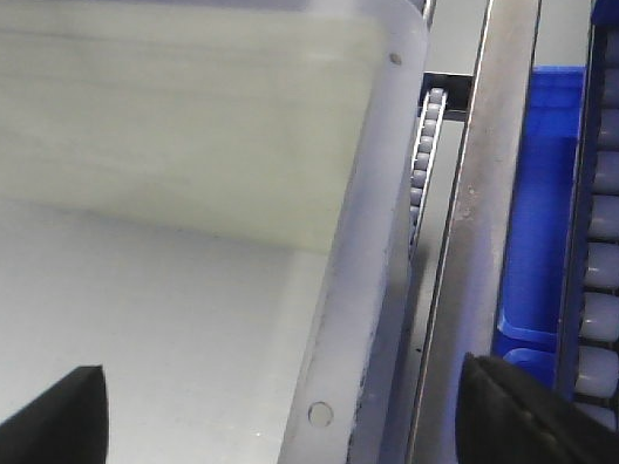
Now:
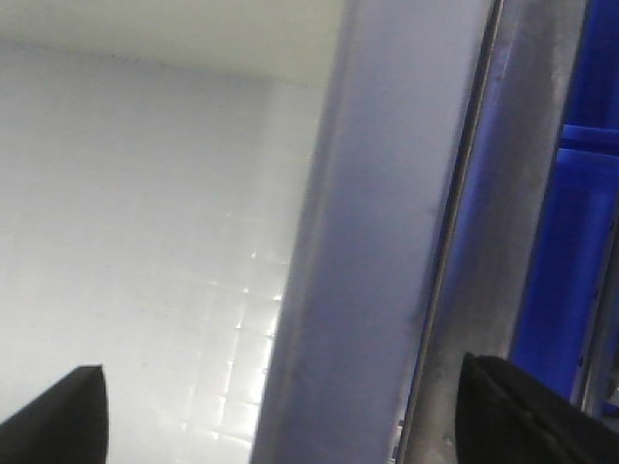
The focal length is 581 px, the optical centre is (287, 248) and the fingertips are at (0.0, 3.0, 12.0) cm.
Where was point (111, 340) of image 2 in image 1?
[149, 445]
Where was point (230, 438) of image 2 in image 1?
out of view
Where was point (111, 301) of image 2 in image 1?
[153, 412]
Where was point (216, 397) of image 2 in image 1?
out of view
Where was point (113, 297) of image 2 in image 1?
[155, 408]
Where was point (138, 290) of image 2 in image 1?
[177, 403]
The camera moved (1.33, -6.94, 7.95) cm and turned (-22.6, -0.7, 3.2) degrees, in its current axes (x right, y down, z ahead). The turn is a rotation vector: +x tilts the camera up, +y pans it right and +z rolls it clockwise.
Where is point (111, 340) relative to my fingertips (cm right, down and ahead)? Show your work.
In image 1: (149, 445)
Lens distortion: small
Without the rotation = (149, 445) rotated by (22.6, 0.7, -3.2) degrees = (168, 215)
Parallax in y = 215 - 340 = -125 px
Pixels from centre = 215 - 248 = -33 px
Depth = (focal length × move down - pixels from centre × move ahead) / parallax = (581 × (-6.94) - (-33) × 7.95) / (-125) = (-4032.14 - (-262.35)) / (-125) = -3769.79 / (-125) = 30.2 cm
Right of the camera = (x - centre x) × depth / focal length = (111 - 287) × 30.2 / 581 = -9.1 cm
Down from the camera = (y - centre y) × depth / focal length = (340 - 248) × 30.2 / 581 = 4.8 cm
Offset = (right, down, depth) - fingertips = (-9.1, 4.8, 30.2) - (0.0, 3.0, 12.0) = (-9.1, 1.8, 18.2) cm
Between the fingers? no
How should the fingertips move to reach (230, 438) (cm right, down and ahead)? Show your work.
In image 1: out of view, so can't triangulate
Estimated depth ≈ 28.9 cm
Right of the camera = (x - centre x) × depth / focal length = (230 - 287) × 28.9 / 581 = -2.8 cm
Down from the camera = (y - centre y) × depth / focal length = (438 - 248) × 28.9 / 581 = 9.5 cm
Offset = (right, down, depth) - fingertips = (-2.8, 9.5, 28.9) - (0.0, 3.0, 12.0) = (-2.8, 6.5, 16.9) cm
Between the fingers? no
